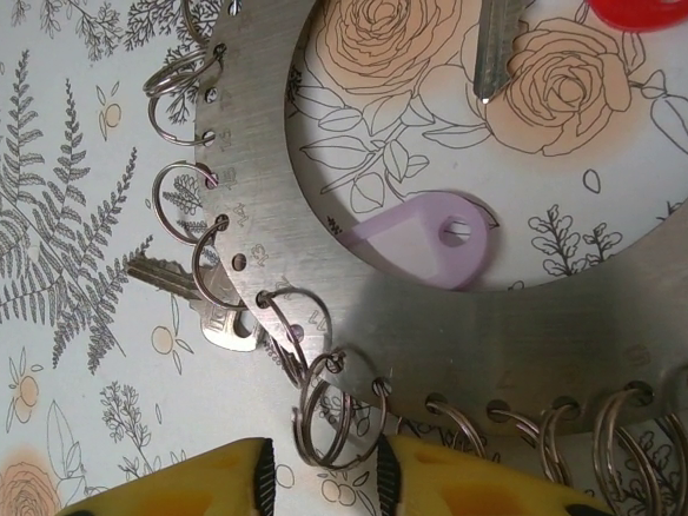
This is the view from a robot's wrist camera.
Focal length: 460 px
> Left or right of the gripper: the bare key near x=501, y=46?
right
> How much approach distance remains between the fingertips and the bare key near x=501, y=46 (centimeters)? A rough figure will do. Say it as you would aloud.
three centimetres
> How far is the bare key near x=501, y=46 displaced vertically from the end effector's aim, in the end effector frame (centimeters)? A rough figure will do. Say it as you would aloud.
eight centimetres up
